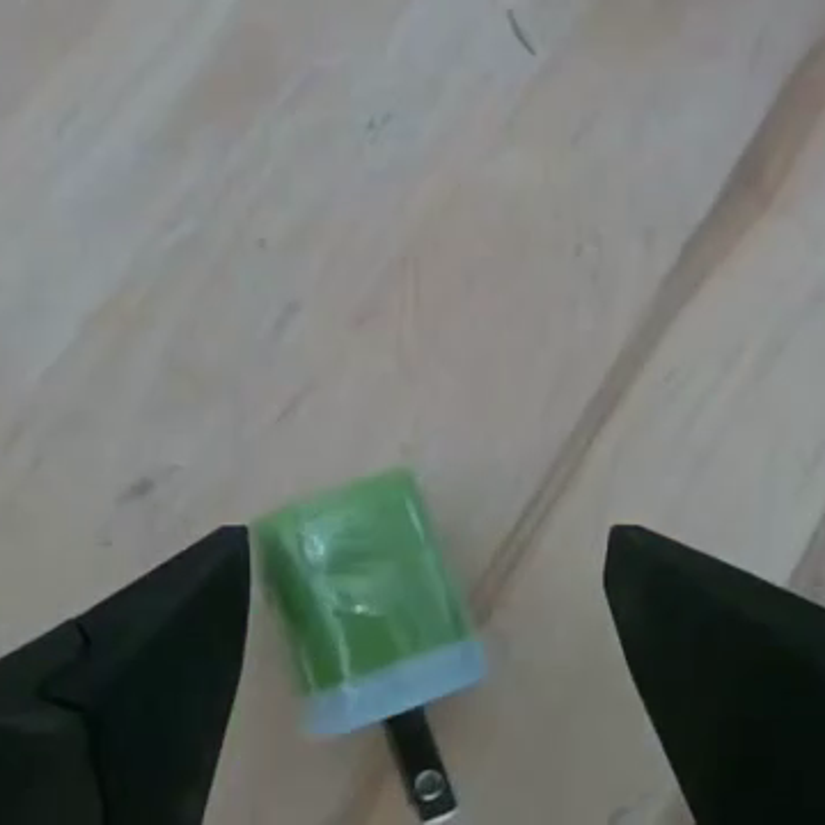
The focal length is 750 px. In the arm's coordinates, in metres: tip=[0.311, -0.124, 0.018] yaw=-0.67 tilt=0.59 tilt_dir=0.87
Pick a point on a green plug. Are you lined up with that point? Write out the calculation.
Green plug: at (356, 601)
Spot straight below the gripper: (425, 549)
Error right in the image ~ -0.011 m
Error up in the image ~ -0.007 m
Image right, in the arm's axes = (cos(yaw), sin(yaw)) = (cos(-0.67), sin(-0.67)) = (0.784, -0.621)
Image up, in the arm's axes = (-sin(yaw), cos(yaw)) = (0.621, 0.784)
Move = error right * image right + error up * image up = -0.011 * (0.784, -0.621) + (-0.007) * (0.621, 0.784) = (-0.013, 0.001) m
New position = tip + move = (0.311, -0.124) + (-0.013, 0.001) = (0.298, -0.123) m
Length of the move = sqrt((-0.013)**2 + 0.001**2) = 0.013 m
Lined up (within 0.02 m)? 0.013 < 0.02, so yes
